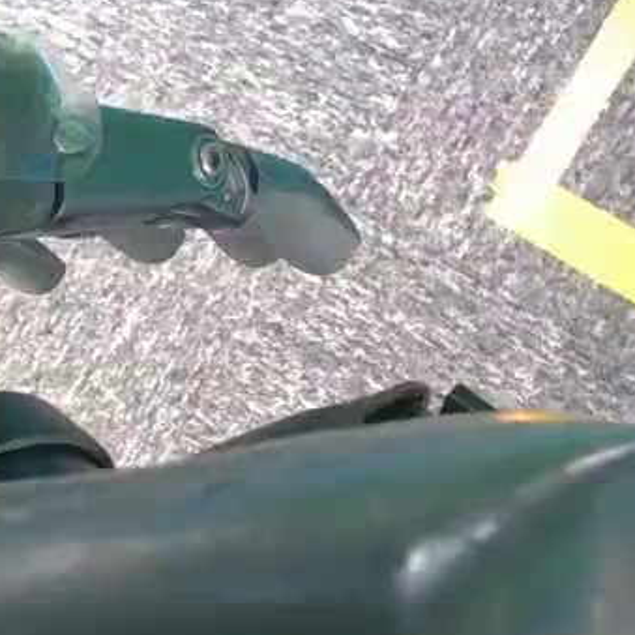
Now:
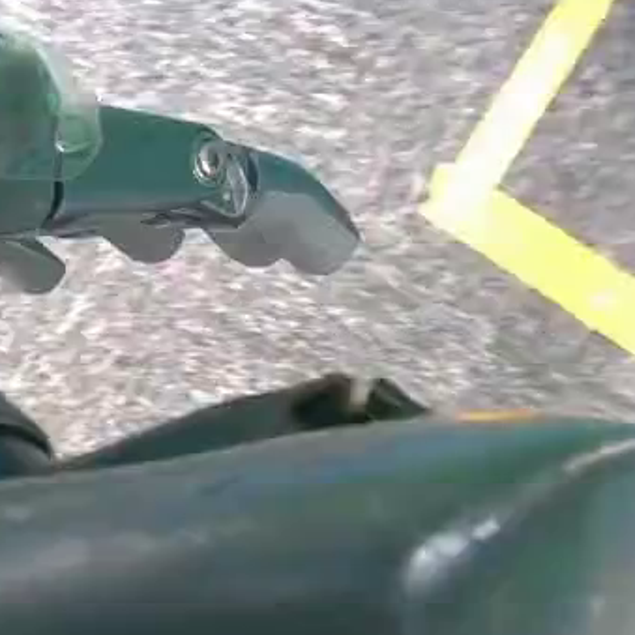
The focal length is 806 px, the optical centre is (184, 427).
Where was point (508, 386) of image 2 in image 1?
[580, 391]
